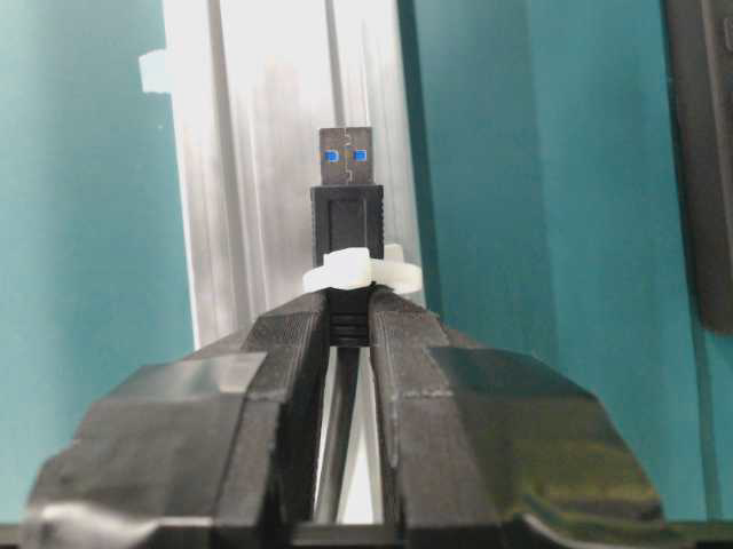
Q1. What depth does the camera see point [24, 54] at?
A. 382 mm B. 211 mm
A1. B.

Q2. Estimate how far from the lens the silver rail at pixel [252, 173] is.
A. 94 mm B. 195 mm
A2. B.

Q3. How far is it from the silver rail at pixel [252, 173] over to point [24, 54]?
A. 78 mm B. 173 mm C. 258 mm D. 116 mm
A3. A.

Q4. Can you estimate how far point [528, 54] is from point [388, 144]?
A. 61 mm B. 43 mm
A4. A.

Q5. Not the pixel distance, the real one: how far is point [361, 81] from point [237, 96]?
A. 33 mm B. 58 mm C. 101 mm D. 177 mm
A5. A.

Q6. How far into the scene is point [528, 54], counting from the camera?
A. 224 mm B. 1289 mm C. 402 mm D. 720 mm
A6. A.

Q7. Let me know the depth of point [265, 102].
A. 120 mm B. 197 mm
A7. B.

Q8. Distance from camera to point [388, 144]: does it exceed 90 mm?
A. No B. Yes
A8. B.

